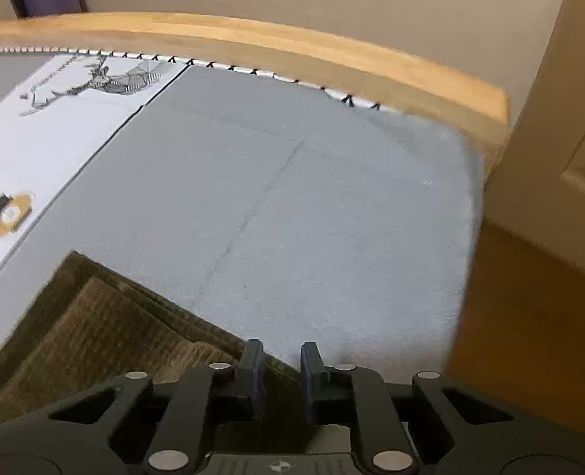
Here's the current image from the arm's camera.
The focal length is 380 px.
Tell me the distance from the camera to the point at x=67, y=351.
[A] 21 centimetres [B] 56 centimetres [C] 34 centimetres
[A] 21 centimetres
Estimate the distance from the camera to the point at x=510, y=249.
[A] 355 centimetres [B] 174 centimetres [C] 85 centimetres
[C] 85 centimetres
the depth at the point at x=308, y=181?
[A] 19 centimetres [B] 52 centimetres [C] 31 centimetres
[C] 31 centimetres
